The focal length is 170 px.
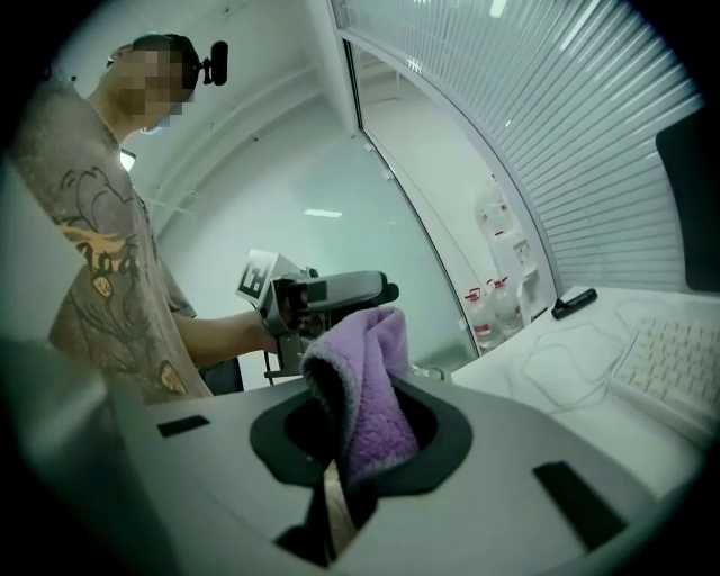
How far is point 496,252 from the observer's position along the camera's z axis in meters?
1.474

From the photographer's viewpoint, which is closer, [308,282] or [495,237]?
[308,282]

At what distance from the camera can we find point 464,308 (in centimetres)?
131.8

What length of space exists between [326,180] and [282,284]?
1.721 meters

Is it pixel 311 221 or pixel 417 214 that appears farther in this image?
pixel 311 221

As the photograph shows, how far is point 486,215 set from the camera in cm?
141.3

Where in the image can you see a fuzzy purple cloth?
[366, 377]

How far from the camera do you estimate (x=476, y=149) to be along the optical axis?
400 millimetres

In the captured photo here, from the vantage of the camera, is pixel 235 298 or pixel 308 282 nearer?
pixel 308 282

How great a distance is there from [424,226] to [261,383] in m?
2.284

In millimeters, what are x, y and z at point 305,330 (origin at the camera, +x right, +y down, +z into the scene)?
(-68, 52, 190)

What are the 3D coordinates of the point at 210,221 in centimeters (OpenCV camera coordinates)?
(-207.4, -87.7, 177.0)

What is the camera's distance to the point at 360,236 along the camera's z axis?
4.906 feet

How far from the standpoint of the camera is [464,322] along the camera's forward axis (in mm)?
1330

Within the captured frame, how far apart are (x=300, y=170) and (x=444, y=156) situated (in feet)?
5.323

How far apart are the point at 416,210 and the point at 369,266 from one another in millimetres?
626

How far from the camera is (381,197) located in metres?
1.382

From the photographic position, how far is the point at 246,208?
171.4cm
